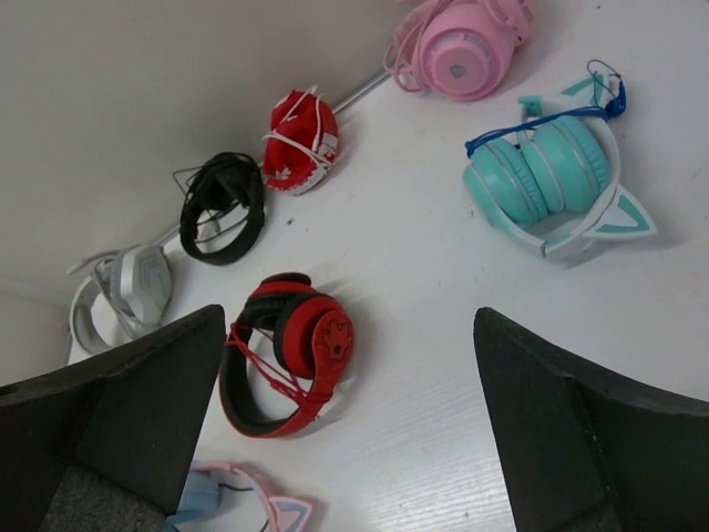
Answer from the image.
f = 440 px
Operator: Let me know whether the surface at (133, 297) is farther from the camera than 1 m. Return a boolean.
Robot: False
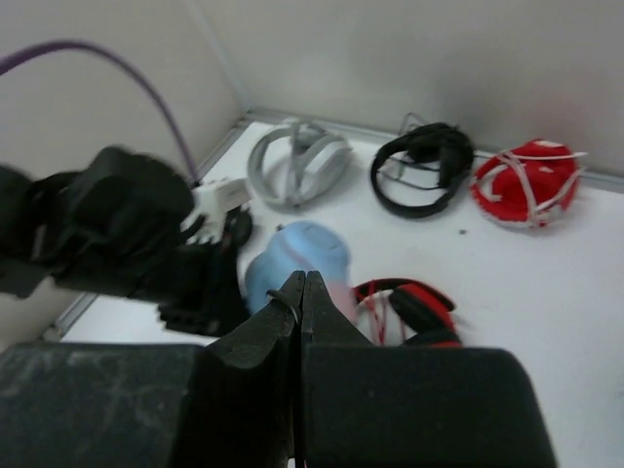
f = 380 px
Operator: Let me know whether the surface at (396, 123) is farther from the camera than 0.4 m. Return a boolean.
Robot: True
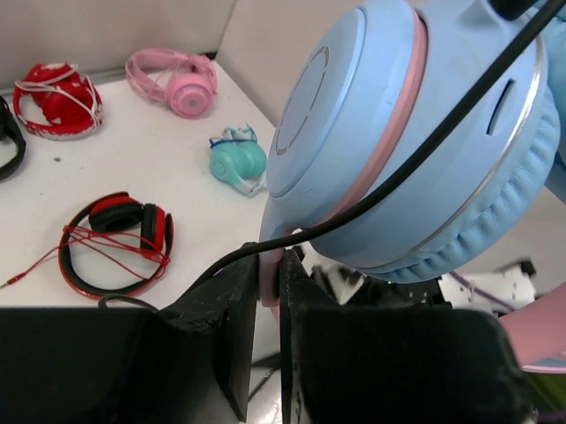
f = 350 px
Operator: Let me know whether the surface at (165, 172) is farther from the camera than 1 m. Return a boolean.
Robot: False
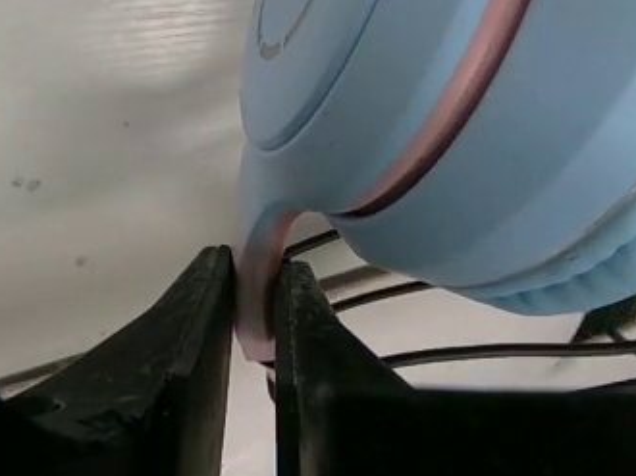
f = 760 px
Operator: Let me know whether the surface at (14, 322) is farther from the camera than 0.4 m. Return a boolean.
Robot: False
